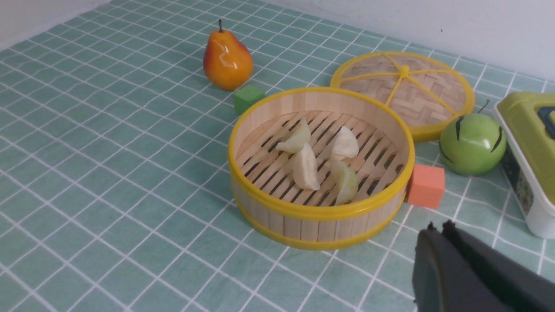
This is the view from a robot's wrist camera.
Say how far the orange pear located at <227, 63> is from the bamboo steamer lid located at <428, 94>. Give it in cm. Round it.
31 cm.

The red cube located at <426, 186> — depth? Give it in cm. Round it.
46 cm.

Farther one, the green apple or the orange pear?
The orange pear.

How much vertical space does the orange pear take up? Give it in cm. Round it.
9 cm.

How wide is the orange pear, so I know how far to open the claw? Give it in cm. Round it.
8 cm.

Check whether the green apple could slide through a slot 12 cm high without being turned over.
Yes.

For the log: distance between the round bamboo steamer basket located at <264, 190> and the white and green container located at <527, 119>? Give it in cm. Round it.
33 cm.

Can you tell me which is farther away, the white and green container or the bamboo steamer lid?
The bamboo steamer lid.

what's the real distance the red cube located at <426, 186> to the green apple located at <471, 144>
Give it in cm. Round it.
8 cm.

